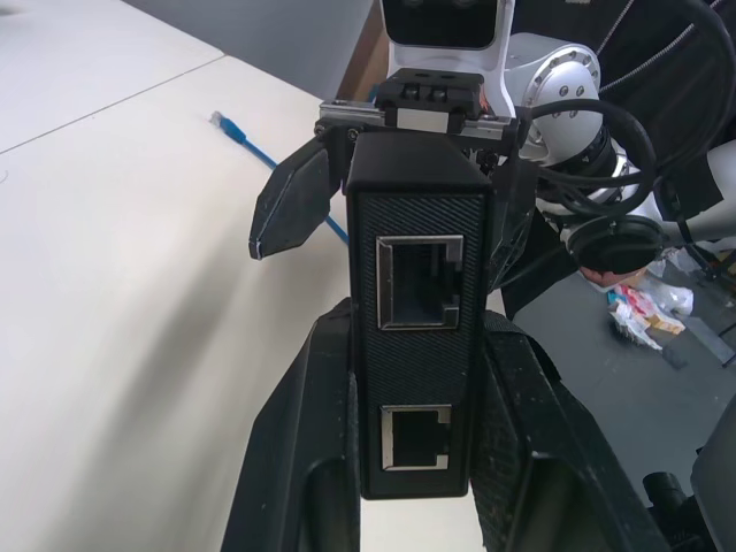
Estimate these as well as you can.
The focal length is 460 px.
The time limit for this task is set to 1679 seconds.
Can you estimate how far the box near <420, 323> is from the surface at <481, 353> in cm? Digits only.
1.1
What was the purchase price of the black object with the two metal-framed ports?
The photo cannot show its price.
What's the distance to the surface at <481, 353> from the camera position in cm? Digits only.
7.3
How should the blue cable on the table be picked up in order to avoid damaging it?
Grasp it gently, avoiding sharp bends.
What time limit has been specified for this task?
1679 seconds
what depth is the surface at <147, 468> at
I need it in cm. Digits only.
19.0
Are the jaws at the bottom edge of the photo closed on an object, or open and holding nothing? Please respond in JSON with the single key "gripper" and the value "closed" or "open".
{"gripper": "closed"}
Need depth of the box near <420, 323> from the camera. I need it in cm. Digits only.
7.1
